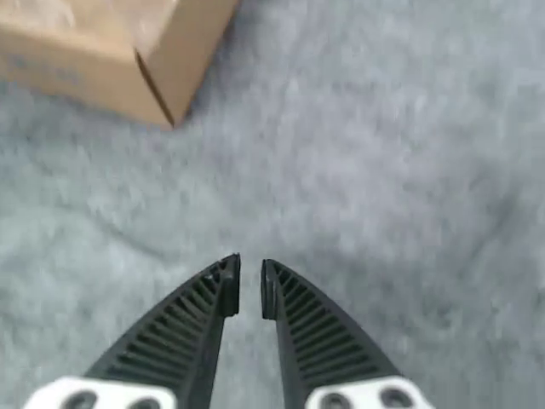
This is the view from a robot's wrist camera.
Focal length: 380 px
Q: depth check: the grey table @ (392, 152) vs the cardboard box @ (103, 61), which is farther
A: the grey table
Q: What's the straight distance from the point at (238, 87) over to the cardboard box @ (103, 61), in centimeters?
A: 6.7 cm
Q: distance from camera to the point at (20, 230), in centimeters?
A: 16.6 cm
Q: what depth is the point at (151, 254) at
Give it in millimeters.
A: 165 mm
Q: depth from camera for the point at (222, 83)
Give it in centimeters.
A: 19.1 cm
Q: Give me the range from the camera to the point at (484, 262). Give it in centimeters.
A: 16.4 cm
